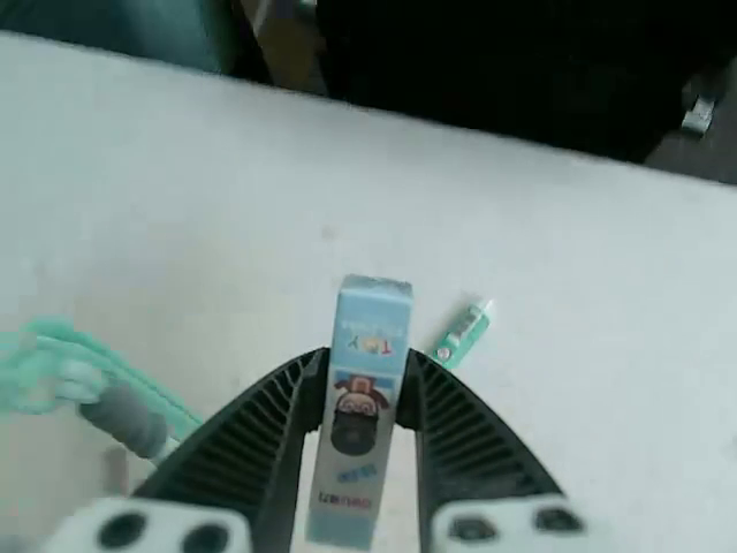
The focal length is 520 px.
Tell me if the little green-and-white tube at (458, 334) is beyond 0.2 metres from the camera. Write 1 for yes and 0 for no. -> 1
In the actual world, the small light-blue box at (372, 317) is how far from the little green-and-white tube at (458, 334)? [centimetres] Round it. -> roughly 24 centimetres
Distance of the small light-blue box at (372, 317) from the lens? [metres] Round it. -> roughly 0.13 metres
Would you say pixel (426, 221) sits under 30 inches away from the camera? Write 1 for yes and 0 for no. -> 1
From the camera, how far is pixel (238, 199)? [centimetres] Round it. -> roughly 41 centimetres
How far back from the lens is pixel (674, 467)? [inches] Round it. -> roughly 13 inches
